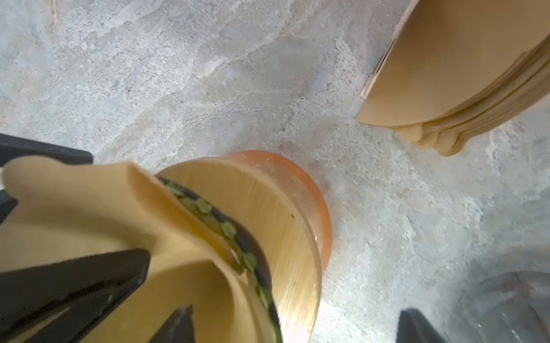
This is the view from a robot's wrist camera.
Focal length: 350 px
**Using depth, how far is the point at (198, 177) from the point at (511, 289), in cm?**
about 18.0 centimetres

**Need depth of the point at (430, 42) from the camera. [cm]**
about 18.9 centimetres

**Check: the point at (473, 90) nearer than 39 centimetres to camera?**
yes

**Tell me by how much the point at (511, 289) is farther from the camera than the point at (198, 177). [cm]**
about 4.0 centimetres

**Is the camera more than 30 centimetres away from the point at (474, 56)?**
no

**Given 20 centimetres, is the point at (79, 238) nearer the camera than that?**
yes

